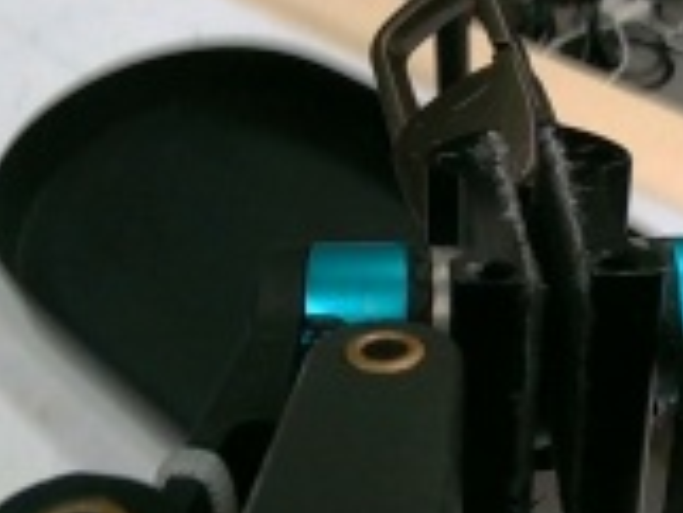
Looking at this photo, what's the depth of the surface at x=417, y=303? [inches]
~3.6 in
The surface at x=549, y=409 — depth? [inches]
~3.5 in
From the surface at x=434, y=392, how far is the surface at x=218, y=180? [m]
~0.326 m
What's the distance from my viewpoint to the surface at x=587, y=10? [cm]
~155.0 cm
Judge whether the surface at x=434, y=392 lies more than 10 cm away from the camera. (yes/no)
no
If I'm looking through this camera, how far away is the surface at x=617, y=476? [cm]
~8.8 cm
